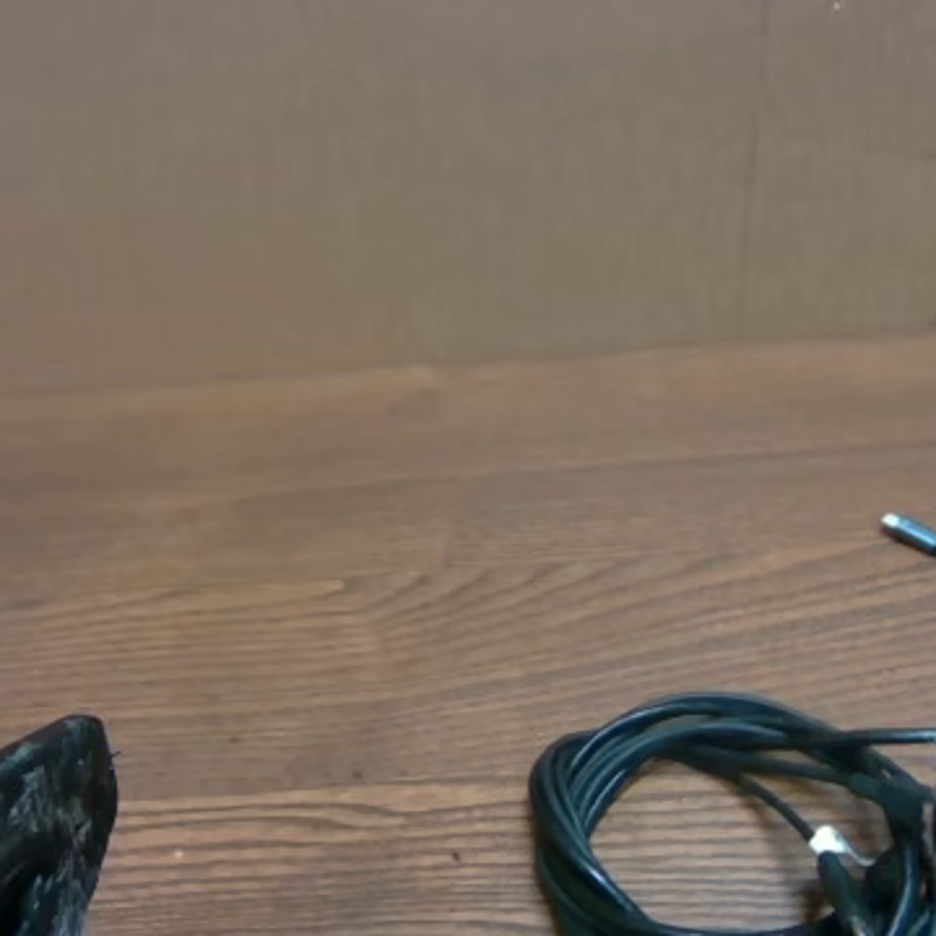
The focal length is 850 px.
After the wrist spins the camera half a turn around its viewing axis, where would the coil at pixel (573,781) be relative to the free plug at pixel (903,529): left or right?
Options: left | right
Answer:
right
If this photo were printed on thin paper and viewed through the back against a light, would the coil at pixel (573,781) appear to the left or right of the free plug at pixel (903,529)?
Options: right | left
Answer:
right
